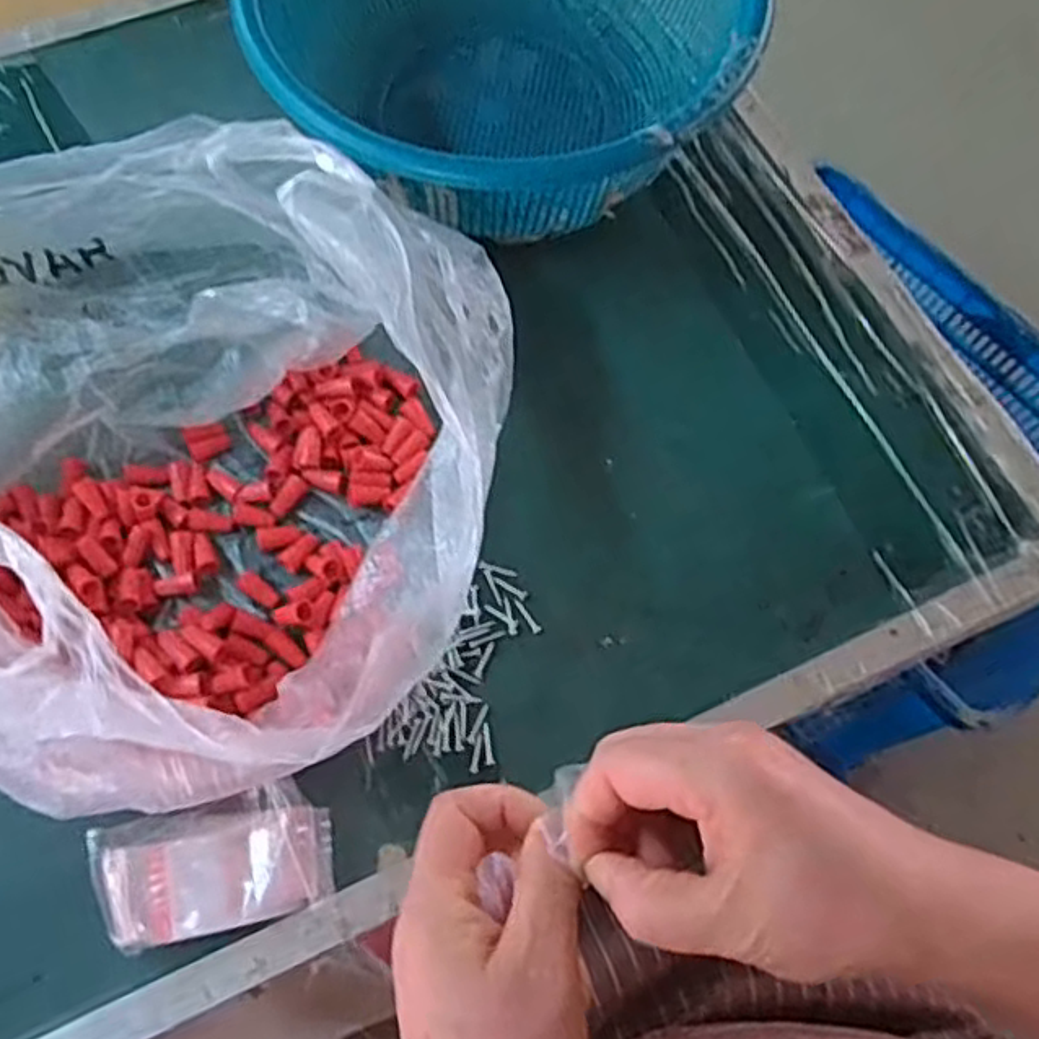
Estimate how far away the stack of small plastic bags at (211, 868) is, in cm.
41.4
